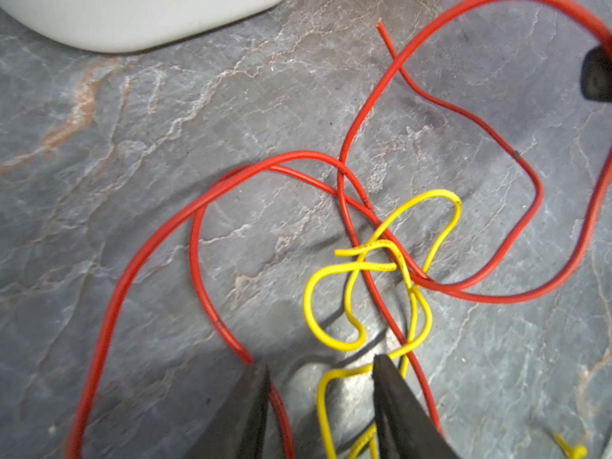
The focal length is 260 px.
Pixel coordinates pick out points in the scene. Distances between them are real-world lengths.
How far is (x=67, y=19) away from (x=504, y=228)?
9.01 inches

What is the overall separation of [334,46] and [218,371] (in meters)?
0.171

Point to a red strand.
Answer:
(143, 254)

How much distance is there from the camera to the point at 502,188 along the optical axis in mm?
163

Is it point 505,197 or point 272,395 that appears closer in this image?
point 272,395

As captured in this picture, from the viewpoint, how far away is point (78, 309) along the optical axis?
0.095 m

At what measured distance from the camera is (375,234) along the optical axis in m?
0.126

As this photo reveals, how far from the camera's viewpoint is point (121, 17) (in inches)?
3.94

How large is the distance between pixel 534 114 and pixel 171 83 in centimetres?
25.0

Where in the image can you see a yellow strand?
(437,193)

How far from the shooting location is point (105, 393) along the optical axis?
0.298ft

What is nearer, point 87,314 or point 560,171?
point 87,314

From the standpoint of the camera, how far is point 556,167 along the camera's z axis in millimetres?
183

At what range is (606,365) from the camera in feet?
0.493

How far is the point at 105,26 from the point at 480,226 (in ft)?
0.659

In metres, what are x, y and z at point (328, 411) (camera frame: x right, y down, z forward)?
(0.009, 0.070, 0.106)

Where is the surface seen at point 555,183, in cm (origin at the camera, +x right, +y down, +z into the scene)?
(18.1, -3.1, 17.8)

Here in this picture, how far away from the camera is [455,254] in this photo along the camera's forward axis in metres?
0.141

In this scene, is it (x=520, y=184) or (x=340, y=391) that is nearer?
(x=340, y=391)
